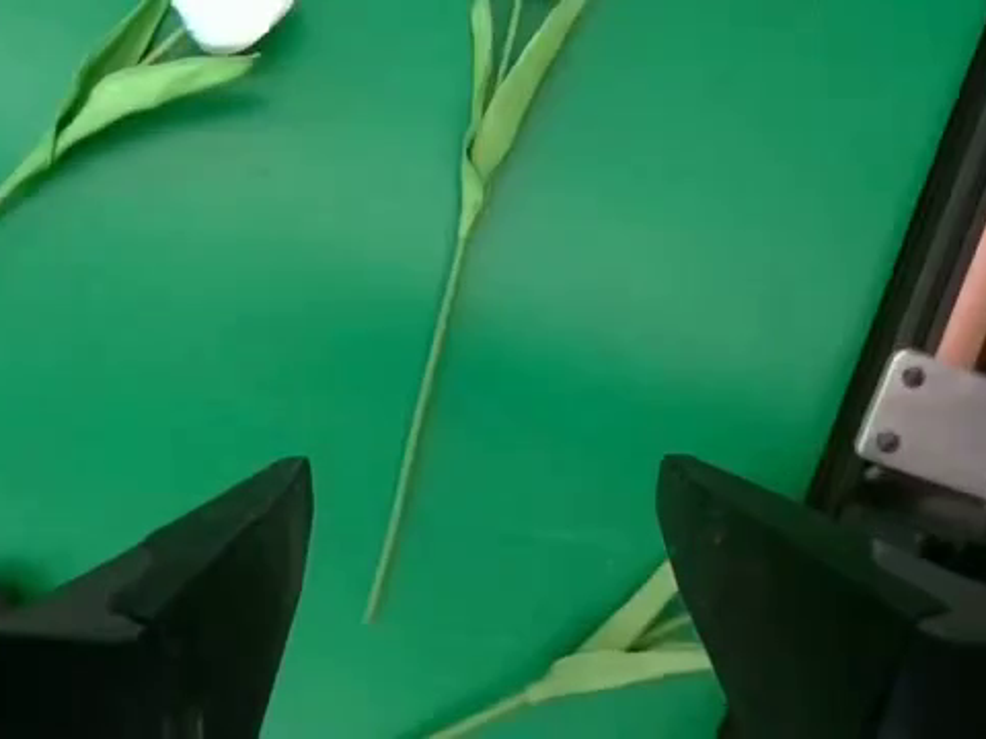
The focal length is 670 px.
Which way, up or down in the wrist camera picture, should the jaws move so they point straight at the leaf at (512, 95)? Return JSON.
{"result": "up"}
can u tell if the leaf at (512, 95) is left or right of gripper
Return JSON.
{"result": "right"}
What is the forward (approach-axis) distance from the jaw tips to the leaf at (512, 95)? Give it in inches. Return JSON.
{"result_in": 8.9}
